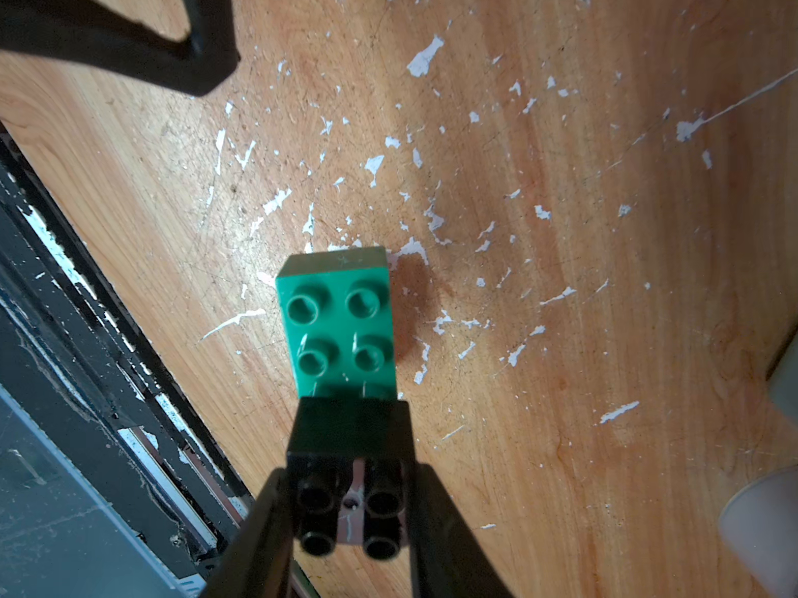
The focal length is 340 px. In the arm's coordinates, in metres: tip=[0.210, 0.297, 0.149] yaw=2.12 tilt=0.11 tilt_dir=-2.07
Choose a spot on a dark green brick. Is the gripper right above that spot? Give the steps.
Dark green brick: at (338, 321)
Spot straight below the gripper: (354, 484)
Error right in the picture ≈ -0.005 m
Error up in the picture ≈ 0.041 m
Picture right, in the arm's axes = (cos(yaw), sin(yaw)) = (cos(2.12), sin(2.12)) = (-0.522, 0.853)
Picture up, in the arm's axes = (-sin(yaw), cos(yaw)) = (-0.853, -0.522)
Move = error right × picture right + error up × picture up = -0.005 × (-0.522, 0.853) + 0.041 × (-0.853, -0.522) = (-0.032, -0.026) m
New position = tip + move = (0.210, 0.297) + (-0.032, -0.026) = (0.178, 0.271) m
Length of the move = √((-0.032)² + (-0.026)²) = 0.041 m
Lined up (within 0.02 m)? 0.041 ≥ 0.02, so no
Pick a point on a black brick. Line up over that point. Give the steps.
Black brick: at (349, 430)
Spot straight below the gripper: (354, 484)
Error right in the picture ≈ -0.002 m
Error up in the picture ≈ 0.019 m
Picture right, in the arm's axes = (cos(yaw), sin(yaw)) = (cos(2.12), sin(2.12)) = (-0.522, 0.853)
Picture up, in the arm's axes = (-sin(yaw), cos(yaw)) = (-0.853, -0.522)
Move = error right × picture right + error up × picture up = -0.002 × (-0.522, 0.853) + 0.019 × (-0.853, -0.522) = (-0.015, -0.012) m
New position = tip + move = (0.210, 0.297) + (-0.015, -0.012) = (0.195, 0.285) m
Length of the move = √((-0.015)² + (-0.012)²) = 0.019 m
Lined up before moving (within 0.02 m)? 0.019 < 0.02, so yes
